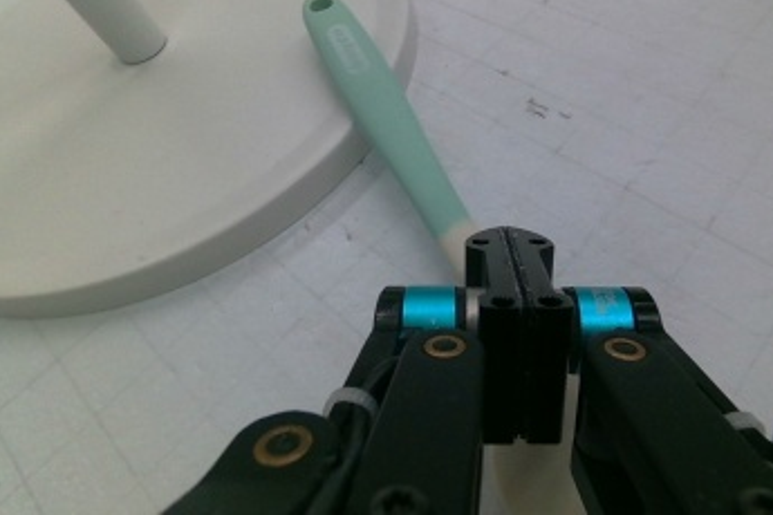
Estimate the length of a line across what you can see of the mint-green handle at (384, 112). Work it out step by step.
True span ≈ 1.6 cm
Edge pixels: (361, 127), (406, 99)
Apparent span = √((406 - 361)² + (127 - 99)²) = 53 px
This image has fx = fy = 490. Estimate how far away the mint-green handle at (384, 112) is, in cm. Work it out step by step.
Depth = focal length · true span / apparent span = 490 · 1.6 / 53 = 14.8 cm
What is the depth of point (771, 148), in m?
0.144
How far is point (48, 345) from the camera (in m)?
0.136
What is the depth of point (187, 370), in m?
0.127
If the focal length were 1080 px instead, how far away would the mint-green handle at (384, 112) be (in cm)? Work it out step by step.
Depth = focal length · true span / apparent span = 1080 · 1.6 / 53 = 32.6 cm
